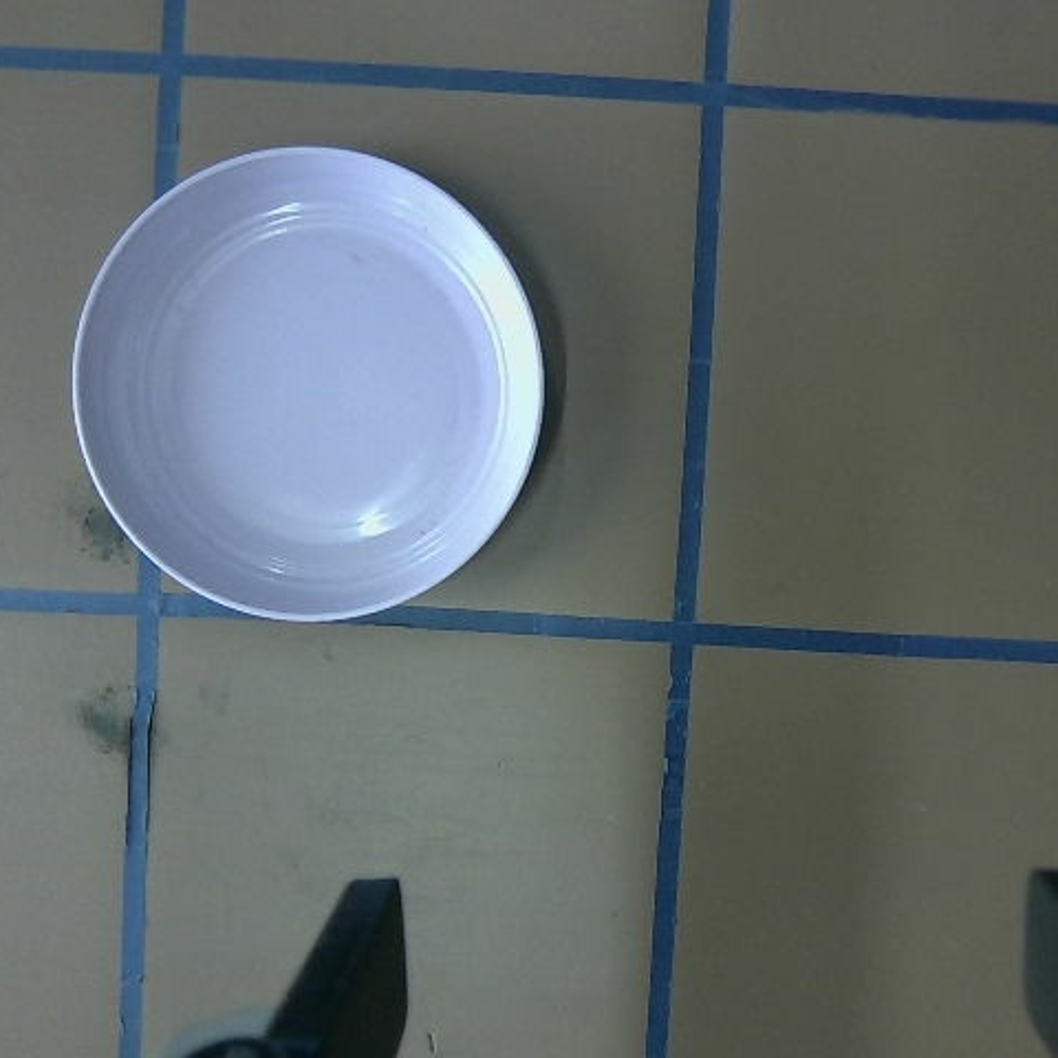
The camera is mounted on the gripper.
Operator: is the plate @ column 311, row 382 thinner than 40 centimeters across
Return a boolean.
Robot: True
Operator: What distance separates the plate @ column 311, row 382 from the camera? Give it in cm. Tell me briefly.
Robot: The plate @ column 311, row 382 is at a depth of 44.8 centimeters.
